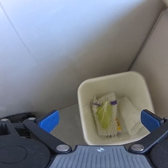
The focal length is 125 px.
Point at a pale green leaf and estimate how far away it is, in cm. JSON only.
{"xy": [105, 114], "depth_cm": 43.8}
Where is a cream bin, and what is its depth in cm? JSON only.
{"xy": [114, 83], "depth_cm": 38.7}
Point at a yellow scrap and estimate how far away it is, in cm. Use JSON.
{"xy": [118, 125], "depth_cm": 44.3}
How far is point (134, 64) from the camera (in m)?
0.468
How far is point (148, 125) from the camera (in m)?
0.108
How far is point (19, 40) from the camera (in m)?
0.206
